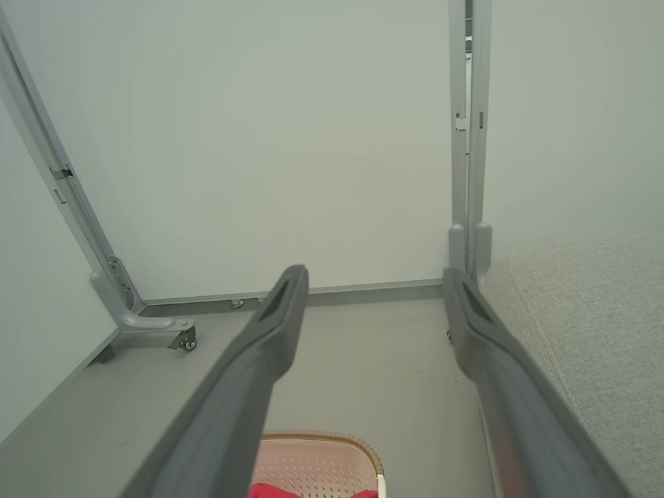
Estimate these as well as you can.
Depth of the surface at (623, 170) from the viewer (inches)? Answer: 28.1 inches.
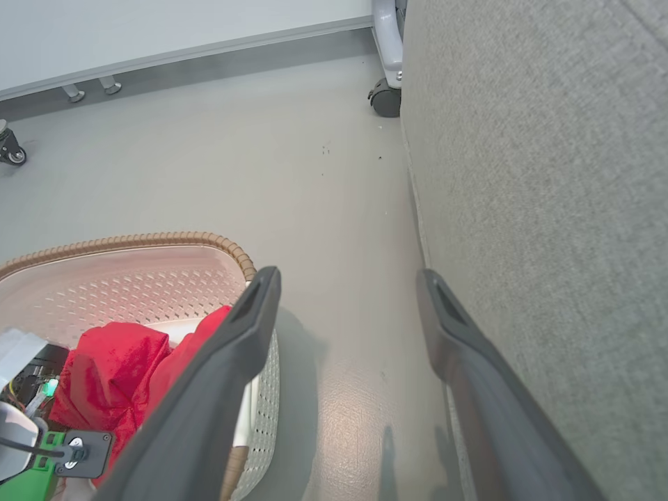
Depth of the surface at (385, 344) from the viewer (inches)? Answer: 15.3 inches.
